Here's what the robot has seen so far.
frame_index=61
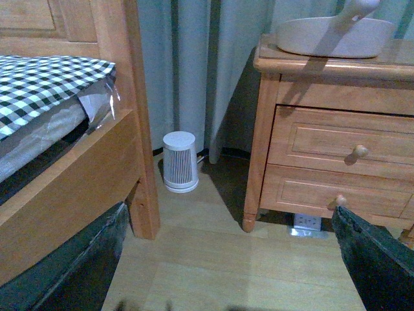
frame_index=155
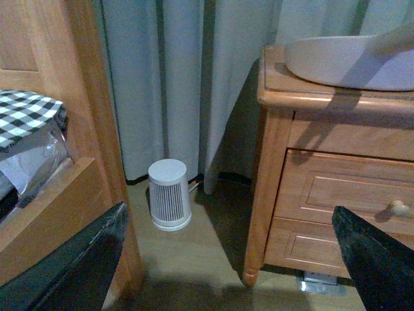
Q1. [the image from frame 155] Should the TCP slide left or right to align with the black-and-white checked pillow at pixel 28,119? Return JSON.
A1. {"result": "left"}

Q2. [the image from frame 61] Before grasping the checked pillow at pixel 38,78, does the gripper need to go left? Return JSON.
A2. {"result": true}

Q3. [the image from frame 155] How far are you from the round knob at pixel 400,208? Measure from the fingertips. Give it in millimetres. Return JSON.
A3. {"result_mm": 438}

